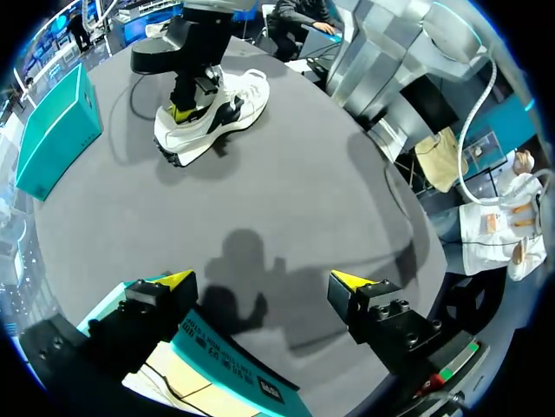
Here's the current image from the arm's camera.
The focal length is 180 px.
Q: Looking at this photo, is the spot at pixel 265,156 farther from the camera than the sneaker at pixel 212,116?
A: yes
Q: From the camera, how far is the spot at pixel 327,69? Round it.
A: About 85 cm from the camera.
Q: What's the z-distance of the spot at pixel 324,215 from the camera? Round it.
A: Around 36 cm.
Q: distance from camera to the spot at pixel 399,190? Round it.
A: Its depth is about 43 cm.
